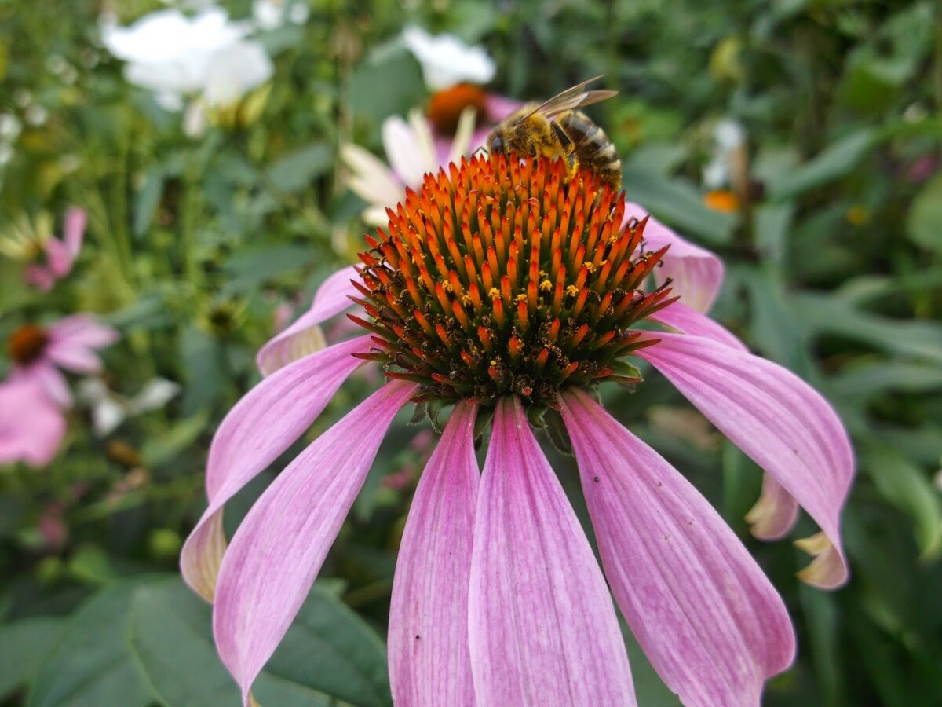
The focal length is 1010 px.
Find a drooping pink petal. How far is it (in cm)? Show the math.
Location: (261, 444)
Edge pixels: (180, 566), (361, 336)
Apparent size = sqrt((361 - 180)^2 + (566 - 336)^2) = 293 px
Physical size ≈ 3.1 cm
Depth = focal length * physical size / apparent size = 1010 * 3.1 / 293 = 10.7 cm
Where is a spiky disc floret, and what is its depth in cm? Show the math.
Location: (505, 282)
Edge pixels: (359, 298), (655, 265)
Apparent size = sqrt((655 - 359)^2 + (298 - 265)^2) = 298 px
Physical size ≈ 3.2 cm
Depth = focal length * physical size / apparent size = 1010 * 3.2 / 298 = 10.8 cm
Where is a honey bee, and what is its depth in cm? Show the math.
Location: (561, 133)
Edge pixels: (498, 124), (614, 146)
Apparent size = sqrt((614 - 498)^2 + (146 - 124)^2) = 118 px
Physical size ≈ 1.4 cm
Depth = focal length * physical size / apparent size = 1010 * 1.4 / 118 = 12.0 cm
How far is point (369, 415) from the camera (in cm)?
10.6
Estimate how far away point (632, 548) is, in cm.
9.3
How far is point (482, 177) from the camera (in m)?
0.116
